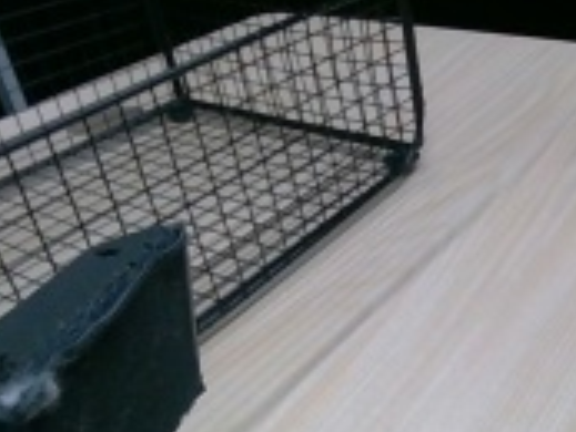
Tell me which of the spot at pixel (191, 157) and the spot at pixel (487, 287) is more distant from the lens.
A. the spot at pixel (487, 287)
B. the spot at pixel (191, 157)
B
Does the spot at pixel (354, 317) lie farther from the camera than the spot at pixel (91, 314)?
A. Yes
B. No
A
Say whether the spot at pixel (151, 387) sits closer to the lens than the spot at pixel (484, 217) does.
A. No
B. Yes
B
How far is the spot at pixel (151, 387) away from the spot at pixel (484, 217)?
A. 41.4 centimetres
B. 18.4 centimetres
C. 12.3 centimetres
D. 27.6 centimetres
D
